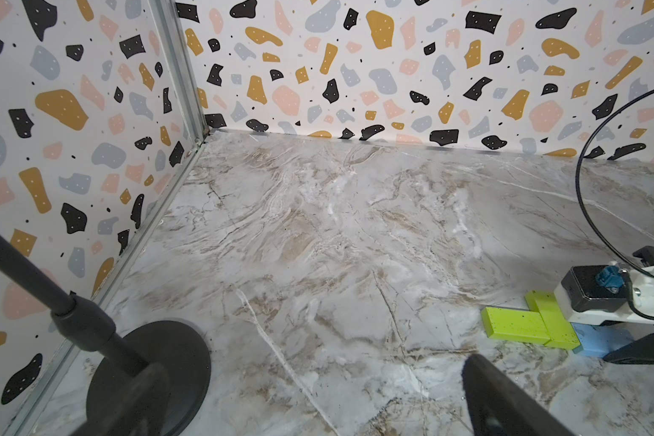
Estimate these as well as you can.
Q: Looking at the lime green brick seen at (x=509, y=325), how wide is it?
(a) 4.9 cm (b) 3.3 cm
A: (b)
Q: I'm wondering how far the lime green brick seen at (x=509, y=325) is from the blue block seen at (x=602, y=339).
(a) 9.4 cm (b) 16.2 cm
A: (a)
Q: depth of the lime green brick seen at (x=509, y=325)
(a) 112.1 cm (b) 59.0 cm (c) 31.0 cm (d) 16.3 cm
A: (c)
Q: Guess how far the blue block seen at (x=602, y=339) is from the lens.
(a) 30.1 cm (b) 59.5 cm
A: (a)
